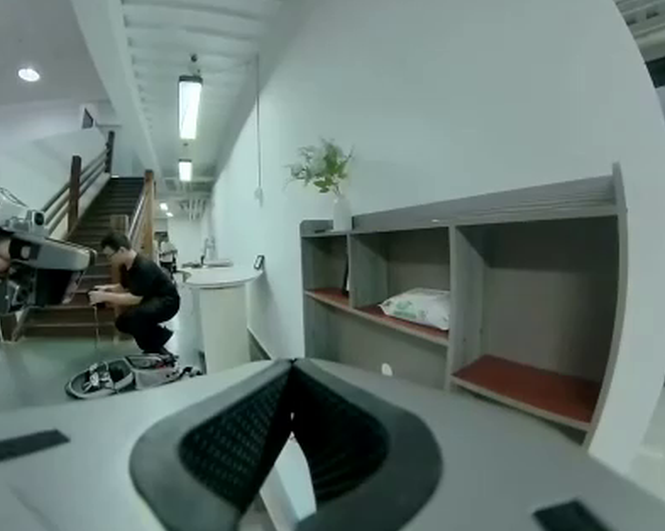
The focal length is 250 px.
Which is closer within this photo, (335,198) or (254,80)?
(335,198)

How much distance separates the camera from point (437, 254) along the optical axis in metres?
0.617

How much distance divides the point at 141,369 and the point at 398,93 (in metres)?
2.060

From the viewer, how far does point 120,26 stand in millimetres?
912

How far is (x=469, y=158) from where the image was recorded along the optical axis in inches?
19.93

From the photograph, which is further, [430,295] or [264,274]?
[264,274]

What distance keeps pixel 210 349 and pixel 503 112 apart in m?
1.687

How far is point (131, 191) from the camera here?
3.938 metres

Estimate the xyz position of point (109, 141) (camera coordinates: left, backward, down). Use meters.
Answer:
(4.703, -3.755, -2.567)

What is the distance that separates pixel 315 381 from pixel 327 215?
0.991 metres

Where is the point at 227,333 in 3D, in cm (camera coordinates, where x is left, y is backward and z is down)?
(61.6, -143.9, 42.5)

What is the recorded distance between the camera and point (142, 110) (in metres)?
2.124

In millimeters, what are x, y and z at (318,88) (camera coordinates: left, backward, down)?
(39, -983, -789)

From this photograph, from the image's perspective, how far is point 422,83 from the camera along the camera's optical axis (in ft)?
1.846

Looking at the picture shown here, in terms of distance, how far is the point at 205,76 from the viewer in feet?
6.122

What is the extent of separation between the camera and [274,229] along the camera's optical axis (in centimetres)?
162.0

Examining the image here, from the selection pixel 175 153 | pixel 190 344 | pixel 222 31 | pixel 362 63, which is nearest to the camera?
pixel 362 63

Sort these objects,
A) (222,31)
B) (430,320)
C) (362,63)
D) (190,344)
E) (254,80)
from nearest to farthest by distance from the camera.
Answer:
(430,320), (362,63), (222,31), (254,80), (190,344)

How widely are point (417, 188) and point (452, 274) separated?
295 millimetres

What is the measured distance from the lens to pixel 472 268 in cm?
46.9

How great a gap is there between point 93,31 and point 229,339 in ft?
7.247

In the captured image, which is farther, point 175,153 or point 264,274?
point 175,153

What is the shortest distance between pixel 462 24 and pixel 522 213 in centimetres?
48.9
